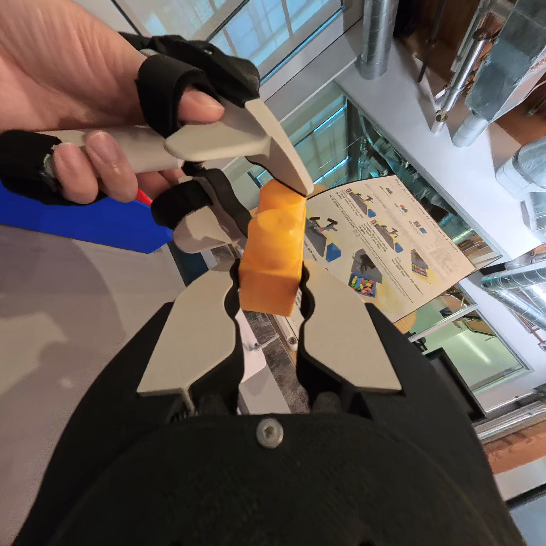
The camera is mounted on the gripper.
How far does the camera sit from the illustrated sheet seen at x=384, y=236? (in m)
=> 0.45
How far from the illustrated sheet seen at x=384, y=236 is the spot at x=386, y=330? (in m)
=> 0.42
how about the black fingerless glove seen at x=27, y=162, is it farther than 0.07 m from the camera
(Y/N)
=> Y
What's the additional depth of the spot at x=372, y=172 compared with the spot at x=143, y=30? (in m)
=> 2.39
